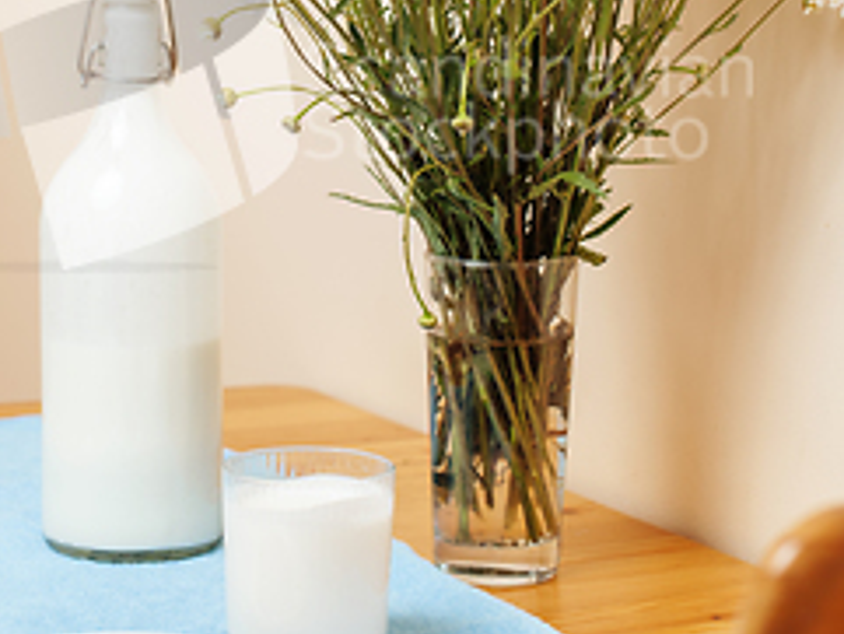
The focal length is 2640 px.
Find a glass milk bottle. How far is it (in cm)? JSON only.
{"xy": [134, 313], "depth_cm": 138.8}
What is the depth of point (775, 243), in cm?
144.2
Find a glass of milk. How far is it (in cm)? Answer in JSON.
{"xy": [309, 555], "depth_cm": 121.0}
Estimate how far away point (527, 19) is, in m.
1.340
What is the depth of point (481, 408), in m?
1.340
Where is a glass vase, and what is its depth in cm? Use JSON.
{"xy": [499, 415], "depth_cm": 133.8}
